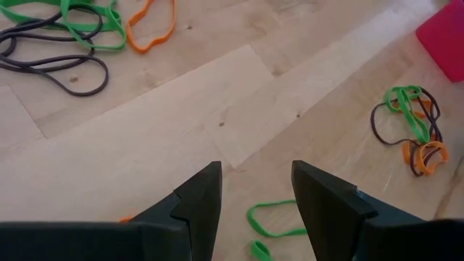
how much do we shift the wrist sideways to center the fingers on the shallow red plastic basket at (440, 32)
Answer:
Around 31.3 centimeters to the right.
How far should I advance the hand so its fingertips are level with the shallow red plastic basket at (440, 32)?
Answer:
About 30.2 centimeters.
